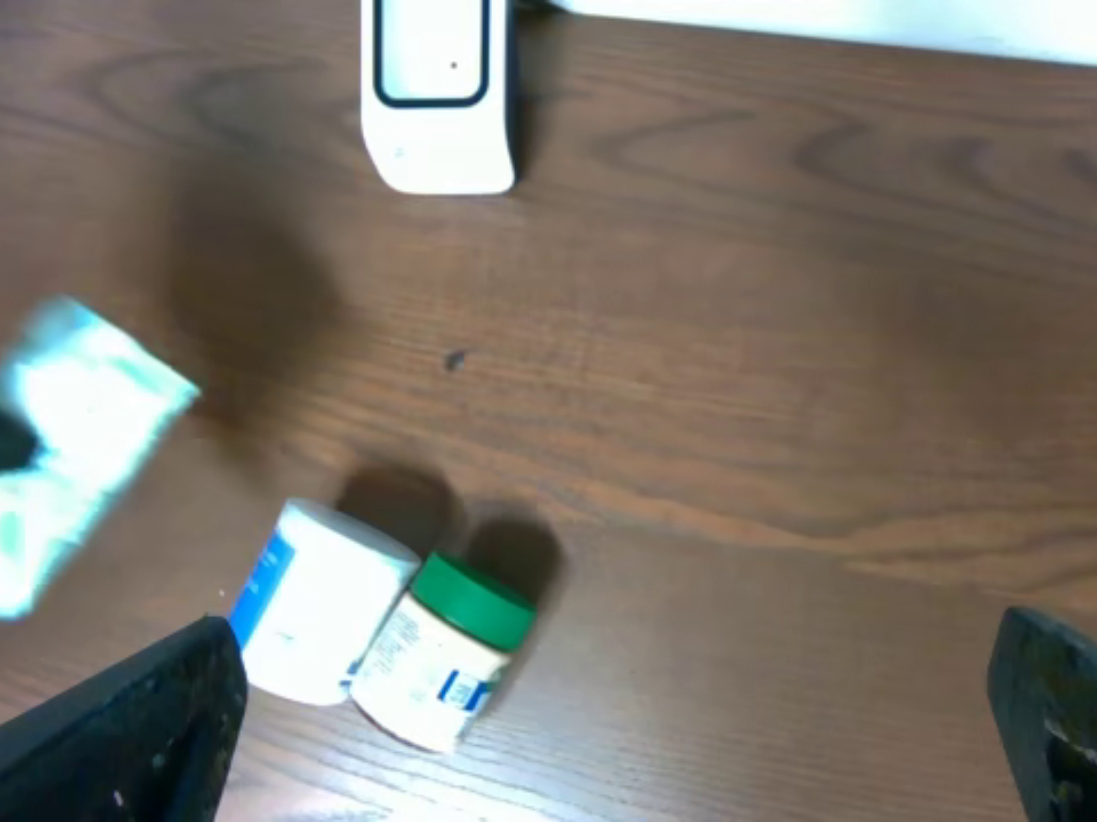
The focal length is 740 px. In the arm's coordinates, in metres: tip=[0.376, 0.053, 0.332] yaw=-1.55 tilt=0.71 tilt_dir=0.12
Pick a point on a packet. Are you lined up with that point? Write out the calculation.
Packet: pixel (49, 446)
Going straight down, the gripper lands at: (658, 636)
Offset right in the image ≈ -0.278 m
Offset up in the image ≈ 0.084 m
Image right, in the arm's axes = (cos(yaw), sin(yaw)) = (cos(-1.55), sin(-1.55)) = (0.021, -1.000)
Image up, in the arm's axes = (-sin(yaw), cos(yaw)) = (1.000, 0.021)
Move = offset right · image right + offset up · image up = -0.278 · (0.021, -1.000) + 0.084 · (1.000, 0.021) = (0.078, 0.280) m
Goal = tip + move = (0.376, 0.053) + (0.078, 0.280) = (0.454, 0.333) m
Distance to move = √(0.078² + 0.280²) = 0.291 m
Lined up (within 0.02 m)? 0.291 ≥ 0.02, so no
